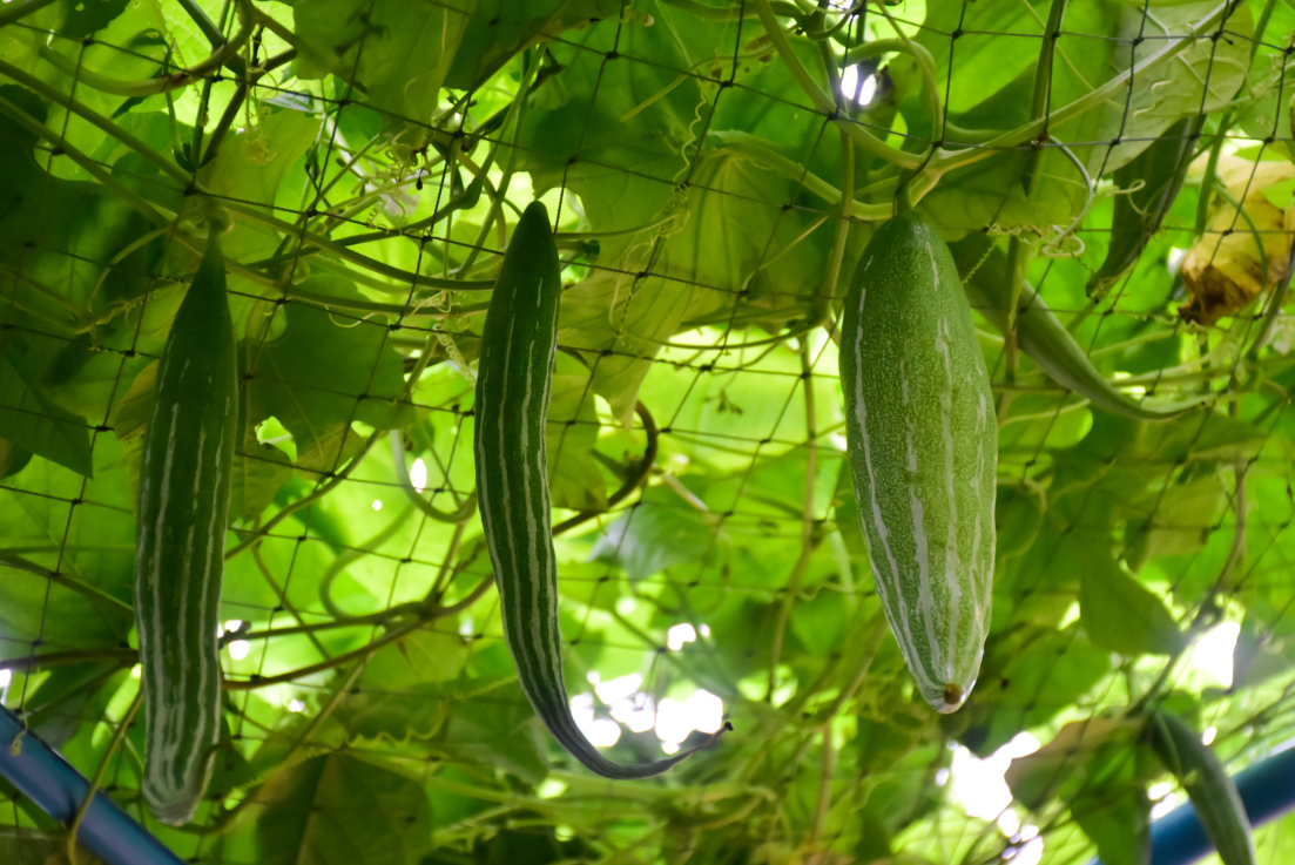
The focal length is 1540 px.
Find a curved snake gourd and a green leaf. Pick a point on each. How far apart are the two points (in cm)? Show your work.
Curved snake gourd: at (187, 541), depth: about 75.4 cm
Green leaf: at (326, 385), depth: about 103.3 cm
Gap in the image plane: about 8.6 cm
Depth gap = 103.3 - 75.4 = 27.9 cm
Total distance = sqrt(gap in the image plane^2 + depth gap^2) = sqrt(8.6^2 + 27.9^2) = 29.2 cm
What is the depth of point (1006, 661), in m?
1.352
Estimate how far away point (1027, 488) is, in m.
1.232
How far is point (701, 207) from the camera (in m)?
1.007
